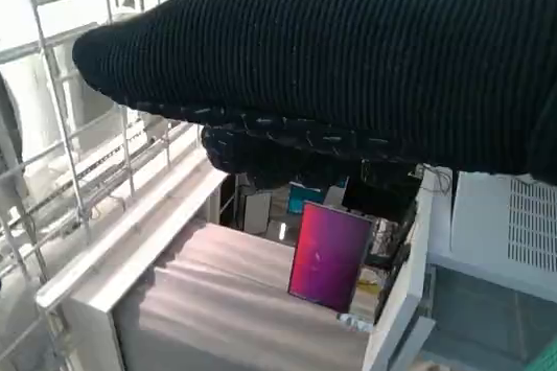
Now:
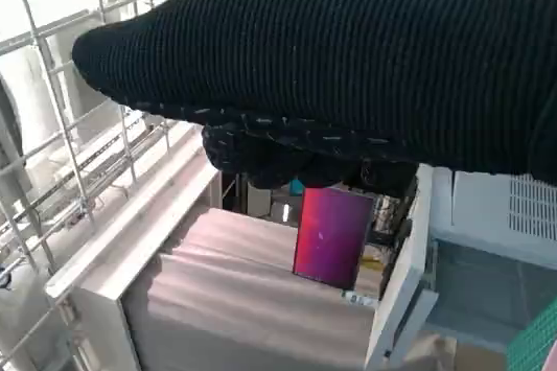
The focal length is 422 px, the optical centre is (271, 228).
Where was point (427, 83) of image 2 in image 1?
on the gripper
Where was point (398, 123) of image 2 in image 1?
on the gripper
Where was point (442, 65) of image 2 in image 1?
on the gripper
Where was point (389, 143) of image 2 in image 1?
on the gripper
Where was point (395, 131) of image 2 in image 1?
on the gripper
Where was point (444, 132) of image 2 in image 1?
on the gripper
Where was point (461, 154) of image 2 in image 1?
on the gripper
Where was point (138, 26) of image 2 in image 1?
on the gripper
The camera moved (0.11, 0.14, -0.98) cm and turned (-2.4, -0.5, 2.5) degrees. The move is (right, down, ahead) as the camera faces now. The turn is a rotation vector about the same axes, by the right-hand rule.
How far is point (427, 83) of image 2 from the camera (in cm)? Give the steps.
In image 1: it moves with the camera, so can't triangulate
Estimated depth ≈ 6.6 cm
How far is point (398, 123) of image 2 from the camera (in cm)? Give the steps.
In image 1: it moves with the camera, so can't triangulate
Estimated depth ≈ 7.0 cm
